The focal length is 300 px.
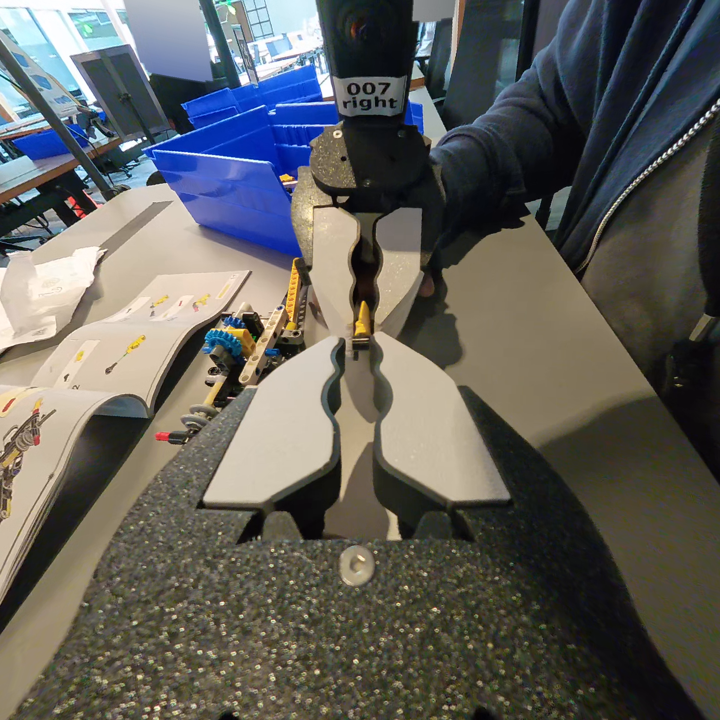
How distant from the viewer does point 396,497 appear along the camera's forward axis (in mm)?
71

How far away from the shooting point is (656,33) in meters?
0.192

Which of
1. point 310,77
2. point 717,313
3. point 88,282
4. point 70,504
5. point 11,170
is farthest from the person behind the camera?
point 11,170

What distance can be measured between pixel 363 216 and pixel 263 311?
0.141 metres

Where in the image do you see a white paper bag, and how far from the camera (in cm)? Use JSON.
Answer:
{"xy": [42, 284], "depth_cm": 35.9}

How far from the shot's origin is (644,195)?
192 mm

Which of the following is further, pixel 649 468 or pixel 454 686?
pixel 649 468

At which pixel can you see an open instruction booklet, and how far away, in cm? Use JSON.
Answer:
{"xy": [117, 331], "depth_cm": 27.3}

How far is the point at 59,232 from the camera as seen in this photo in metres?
3.108

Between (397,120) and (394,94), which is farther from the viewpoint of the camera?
(397,120)

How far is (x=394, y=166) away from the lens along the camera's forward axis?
18.0 cm

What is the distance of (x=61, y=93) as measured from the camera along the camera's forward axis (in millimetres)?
2001

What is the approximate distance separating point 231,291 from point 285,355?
0.454 feet

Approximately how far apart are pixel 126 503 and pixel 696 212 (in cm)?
36.2

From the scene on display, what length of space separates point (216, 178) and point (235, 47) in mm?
5252

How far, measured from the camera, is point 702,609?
11.7 cm

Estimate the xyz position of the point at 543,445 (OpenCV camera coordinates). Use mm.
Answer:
(102, 48, 168)

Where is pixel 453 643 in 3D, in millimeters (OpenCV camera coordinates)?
(13, 39, 42)

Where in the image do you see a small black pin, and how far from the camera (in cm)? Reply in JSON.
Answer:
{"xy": [360, 342], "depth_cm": 15.0}

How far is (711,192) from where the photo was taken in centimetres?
14.4
